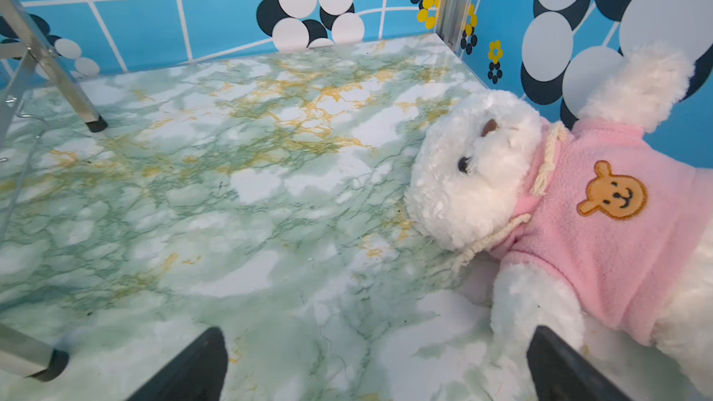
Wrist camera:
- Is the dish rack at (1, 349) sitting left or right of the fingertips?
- left
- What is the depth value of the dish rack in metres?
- 0.17 m
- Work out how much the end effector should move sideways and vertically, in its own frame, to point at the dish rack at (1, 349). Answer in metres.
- 0.20 m to the left / 0.07 m down
